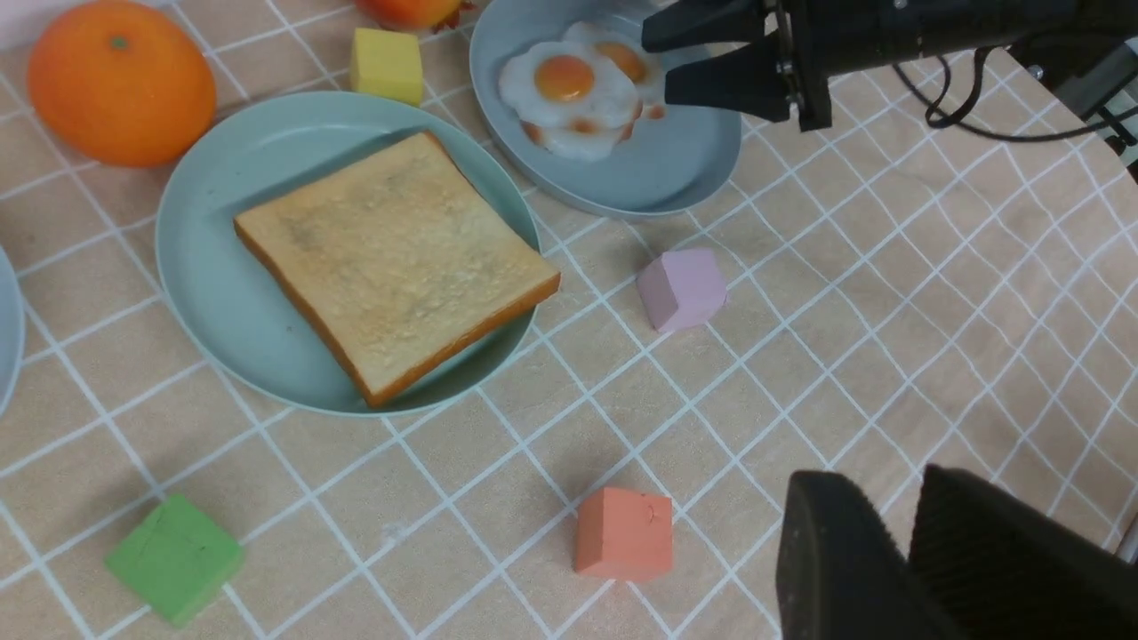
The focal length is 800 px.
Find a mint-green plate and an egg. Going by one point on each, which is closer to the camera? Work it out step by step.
Mint-green plate: at (298, 136), depth ≈ 43.9 cm
Egg: at (566, 90), depth ≈ 50.6 cm
Depths: 43.9 < 50.6
Closer to the camera: mint-green plate
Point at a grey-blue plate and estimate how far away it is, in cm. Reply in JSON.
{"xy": [669, 167], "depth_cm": 53.3}
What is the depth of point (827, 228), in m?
0.559
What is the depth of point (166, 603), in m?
0.301
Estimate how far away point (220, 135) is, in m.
0.410
